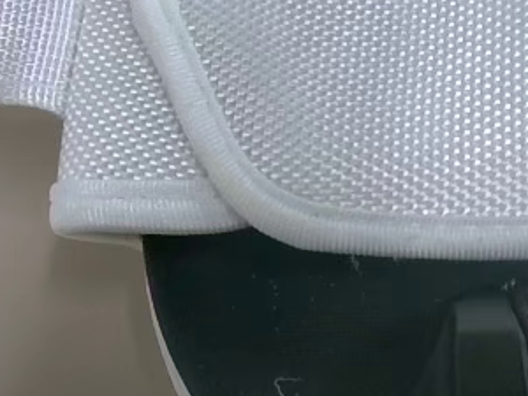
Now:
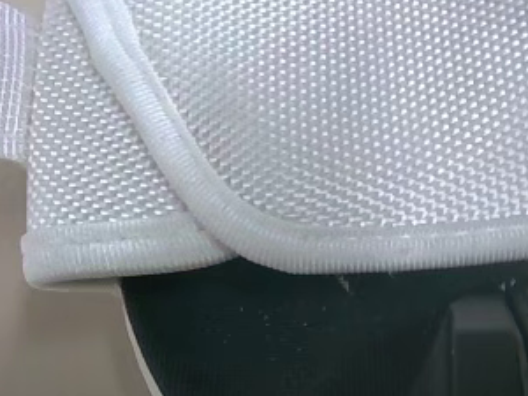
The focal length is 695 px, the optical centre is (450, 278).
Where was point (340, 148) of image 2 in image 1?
[360, 131]
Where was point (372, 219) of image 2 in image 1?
[383, 204]
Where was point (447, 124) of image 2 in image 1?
[469, 118]
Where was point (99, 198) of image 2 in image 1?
[126, 155]
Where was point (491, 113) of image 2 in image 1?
[514, 111]
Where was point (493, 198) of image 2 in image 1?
[505, 195]
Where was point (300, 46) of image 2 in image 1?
[333, 25]
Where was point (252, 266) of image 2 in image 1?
[263, 238]
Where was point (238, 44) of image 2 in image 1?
[273, 18]
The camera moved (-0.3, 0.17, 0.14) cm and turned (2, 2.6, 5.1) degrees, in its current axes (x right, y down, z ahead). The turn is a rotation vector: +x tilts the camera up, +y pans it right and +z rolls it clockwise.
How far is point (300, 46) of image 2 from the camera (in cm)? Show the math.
In image 1: (333, 25)
Lens distortion: small
With the camera's turn undone = (333, 25) rotated by (-2, -2.6, -5.1) degrees = (281, 63)
Shift in x = 281 - 300 = -19 px
Pixels from centre = 281 - 450 = -169 px
Depth = (focal length * move right - pixels from centre * move ahead) / shift = (695 * (-0.3) - (-169) * 0.14) / (-19) = (-208.5 - (-23.66)) / (-19) = -184.84 / (-19) = 9.7 cm
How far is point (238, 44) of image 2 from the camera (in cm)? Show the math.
In image 1: (273, 18)
Lens distortion: small
With the camera's turn undone = (273, 18) rotated by (-2, -2.6, -5.1) degrees = (220, 60)
Shift in x = 220 - 238 = -18 px
Pixels from centre = 220 - 450 = -230 px
Depth = (focal length * move right - pixels from centre * move ahead) / shift = (695 * (-0.3) - (-230) * 0.14) / (-18) = (-208.5 - (-32.2)) / (-18) = -176.3 / (-18) = 9.8 cm
